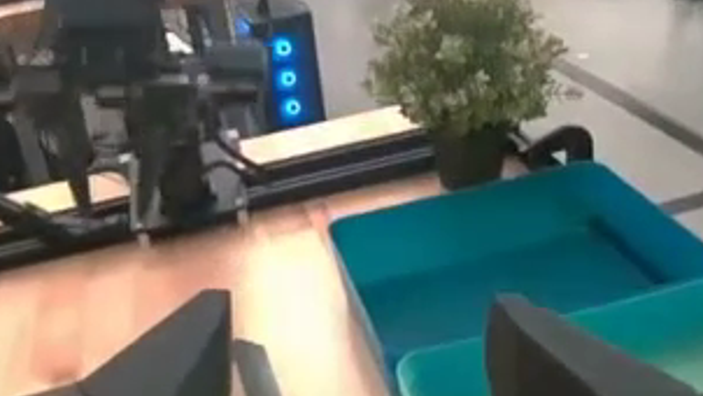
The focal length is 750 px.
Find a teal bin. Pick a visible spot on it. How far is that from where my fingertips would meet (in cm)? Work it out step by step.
Where the fingertips would meet: at (362, 325), depth ≈ 10.9 cm
Teal bin: at (552, 236), depth ≈ 68.6 cm
Ahead = object depth - fingertip depth = 68.6 - 10.9 = 57.7 cm
Right of the fingertips ≈ 23.0 cm
Down from the fingertips ≈ 1.7 cm
Distance = sqrt(ahead^2 + right^2 + down^2) = sqrt(57.7^2 + 23.0^2 + 1.7^2) = 62.1 cm
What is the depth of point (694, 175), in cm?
226.5
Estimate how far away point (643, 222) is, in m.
0.613
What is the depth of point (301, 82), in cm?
290.9
